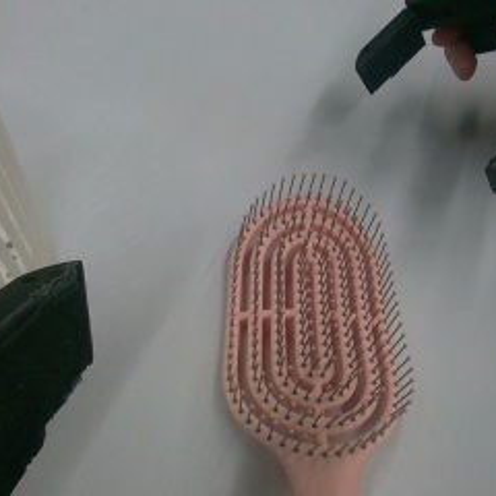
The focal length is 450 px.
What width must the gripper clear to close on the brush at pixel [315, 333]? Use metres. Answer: 0.08 metres
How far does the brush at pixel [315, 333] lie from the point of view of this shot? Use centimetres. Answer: 19 centimetres
